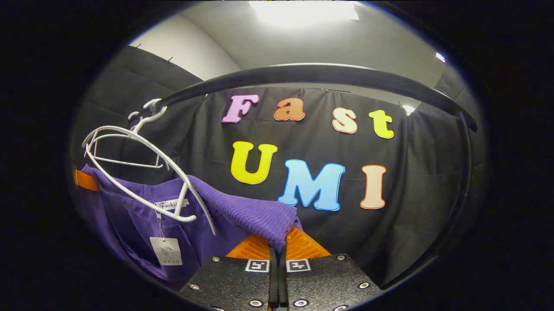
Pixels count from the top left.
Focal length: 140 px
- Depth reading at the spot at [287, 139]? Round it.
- Approx. 88 cm.
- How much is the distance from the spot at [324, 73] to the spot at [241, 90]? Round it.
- Approx. 129 cm.
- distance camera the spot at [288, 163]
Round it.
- Approx. 83 cm.
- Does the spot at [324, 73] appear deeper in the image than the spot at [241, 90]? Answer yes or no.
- No.
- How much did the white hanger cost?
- Can't tell from the photo.
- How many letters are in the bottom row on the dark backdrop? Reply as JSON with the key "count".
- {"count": 3}
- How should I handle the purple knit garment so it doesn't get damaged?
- Hold it gently by a broad area of fabric and avoid tugging, so the knit doesn't stretch or snag.
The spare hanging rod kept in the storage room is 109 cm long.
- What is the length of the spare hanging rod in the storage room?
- The spare hanging rod in the storage room is 109 cm long.
